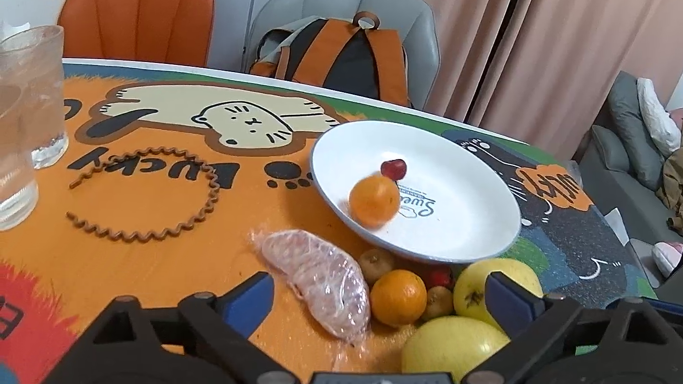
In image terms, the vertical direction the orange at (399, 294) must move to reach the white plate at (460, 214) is up.
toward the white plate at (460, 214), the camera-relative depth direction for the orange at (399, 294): farther
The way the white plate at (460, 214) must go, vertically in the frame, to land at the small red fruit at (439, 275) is down.
